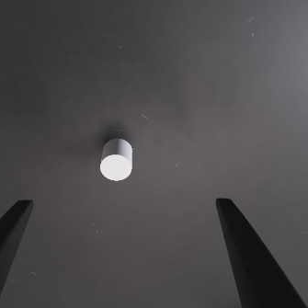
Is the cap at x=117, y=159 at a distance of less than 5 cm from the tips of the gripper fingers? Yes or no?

Yes.

